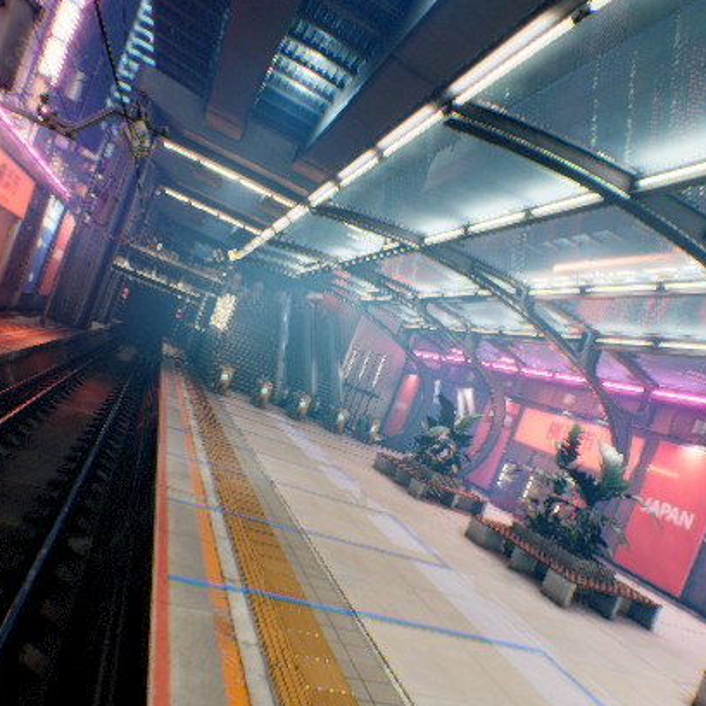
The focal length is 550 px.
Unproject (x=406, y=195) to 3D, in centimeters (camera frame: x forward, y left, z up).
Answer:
(3843, -361, 1036)

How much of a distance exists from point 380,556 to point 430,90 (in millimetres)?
17975

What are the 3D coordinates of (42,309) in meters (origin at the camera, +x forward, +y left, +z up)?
(33.65, 18.51, 2.39)

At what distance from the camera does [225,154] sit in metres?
35.4

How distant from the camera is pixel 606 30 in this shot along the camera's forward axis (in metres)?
18.1

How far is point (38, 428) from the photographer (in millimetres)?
14313

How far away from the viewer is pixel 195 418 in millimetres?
17100

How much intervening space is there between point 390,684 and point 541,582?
802 centimetres

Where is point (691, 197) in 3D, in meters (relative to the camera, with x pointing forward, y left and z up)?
(21.44, -12.84, 5.78)

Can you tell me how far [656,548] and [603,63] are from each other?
1810cm

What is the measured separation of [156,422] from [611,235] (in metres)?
25.4

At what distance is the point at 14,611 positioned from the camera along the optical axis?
582 centimetres

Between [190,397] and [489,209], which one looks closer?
[190,397]

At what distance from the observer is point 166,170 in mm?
46815

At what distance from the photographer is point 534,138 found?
779cm

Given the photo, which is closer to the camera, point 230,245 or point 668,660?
point 668,660

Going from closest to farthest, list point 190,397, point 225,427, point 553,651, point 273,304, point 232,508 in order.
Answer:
point 553,651 < point 232,508 < point 225,427 < point 190,397 < point 273,304

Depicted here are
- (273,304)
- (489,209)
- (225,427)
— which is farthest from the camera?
(273,304)

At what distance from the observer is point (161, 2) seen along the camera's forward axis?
85.7ft

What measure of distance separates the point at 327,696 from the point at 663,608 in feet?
44.4

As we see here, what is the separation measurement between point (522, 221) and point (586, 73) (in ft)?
53.8

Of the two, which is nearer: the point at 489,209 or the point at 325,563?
the point at 325,563

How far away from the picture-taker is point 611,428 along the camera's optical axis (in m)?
17.6
